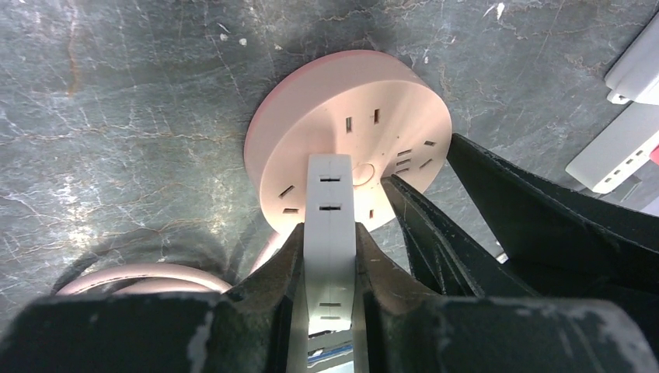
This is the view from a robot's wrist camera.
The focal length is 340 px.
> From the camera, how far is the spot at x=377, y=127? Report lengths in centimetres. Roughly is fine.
From the viewpoint of this photo, the spot at x=377, y=127 is 14 centimetres away.
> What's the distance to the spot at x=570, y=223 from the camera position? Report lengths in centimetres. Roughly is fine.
From the viewpoint of this photo, the spot at x=570, y=223 is 14 centimetres away.
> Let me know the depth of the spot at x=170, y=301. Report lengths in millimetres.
Seen from the camera, the spot at x=170, y=301 lies at a depth of 35 millimetres.
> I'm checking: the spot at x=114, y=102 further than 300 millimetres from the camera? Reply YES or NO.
NO
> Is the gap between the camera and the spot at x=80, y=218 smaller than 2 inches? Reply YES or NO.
NO
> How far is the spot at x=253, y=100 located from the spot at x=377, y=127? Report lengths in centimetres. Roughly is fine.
The straight-line distance between the spot at x=253, y=100 and the spot at x=377, y=127 is 5 centimetres.
